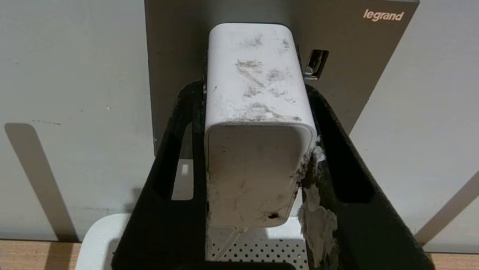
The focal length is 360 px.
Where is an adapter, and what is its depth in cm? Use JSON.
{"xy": [258, 126], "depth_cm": 9.1}
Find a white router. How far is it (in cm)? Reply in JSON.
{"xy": [97, 259], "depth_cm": 20.4}
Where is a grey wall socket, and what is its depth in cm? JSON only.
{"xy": [350, 43], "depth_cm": 12.5}
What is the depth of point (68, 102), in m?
0.158
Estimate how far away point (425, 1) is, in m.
0.124
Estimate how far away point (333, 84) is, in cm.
13.8
